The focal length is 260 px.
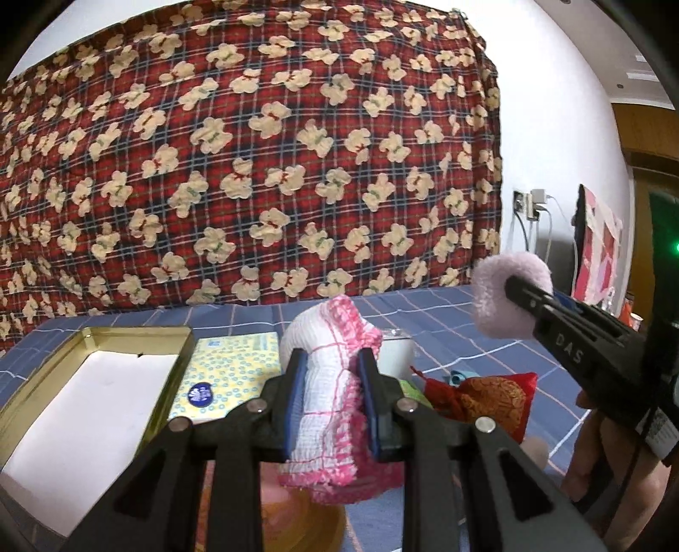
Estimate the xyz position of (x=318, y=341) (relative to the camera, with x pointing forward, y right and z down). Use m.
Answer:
(0.122, -0.006, 0.024)

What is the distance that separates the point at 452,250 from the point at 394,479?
2.092 feet

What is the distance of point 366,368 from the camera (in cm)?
10.0

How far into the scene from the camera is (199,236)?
1.403ft

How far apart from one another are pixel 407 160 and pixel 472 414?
0.520m

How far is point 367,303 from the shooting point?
1.738 feet

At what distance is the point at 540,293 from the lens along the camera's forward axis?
0.134 m

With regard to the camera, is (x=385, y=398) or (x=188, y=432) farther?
(x=385, y=398)

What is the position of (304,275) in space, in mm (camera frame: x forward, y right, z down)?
(533, -56, -31)

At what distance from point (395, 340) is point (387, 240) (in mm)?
344

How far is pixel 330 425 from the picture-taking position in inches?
3.38

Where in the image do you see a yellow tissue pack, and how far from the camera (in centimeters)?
(224, 382), 18.9 centimeters

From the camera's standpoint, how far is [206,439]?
0.064 meters

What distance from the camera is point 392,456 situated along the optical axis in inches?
2.48

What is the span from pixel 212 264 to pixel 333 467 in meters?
0.459

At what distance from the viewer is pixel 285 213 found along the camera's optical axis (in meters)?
0.471

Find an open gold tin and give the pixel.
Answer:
[80,382]

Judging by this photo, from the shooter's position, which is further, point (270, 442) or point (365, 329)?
point (365, 329)

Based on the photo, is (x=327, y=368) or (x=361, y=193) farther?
(x=361, y=193)
